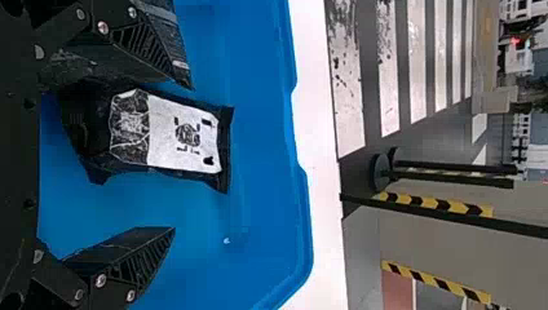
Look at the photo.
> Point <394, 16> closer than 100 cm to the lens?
No.
